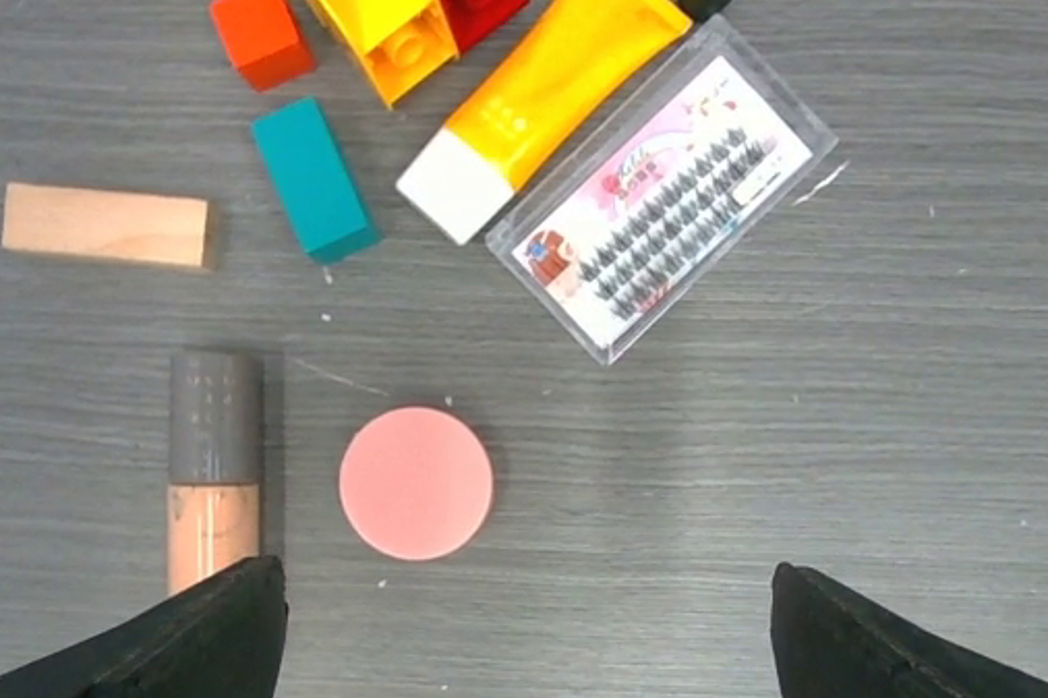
1. Scrolling through this picture from its upper end, which of the teal block at (x=336, y=230) or the pink round compact do you come across first?
the teal block
2. If the picture loses rows of pixels from its bottom, does the teal block at (x=336, y=230) outlast the pink round compact?
yes
3. Would a gripper nudging the teal block at (x=336, y=230) straight to the image's closest side edge push it left or right?
left
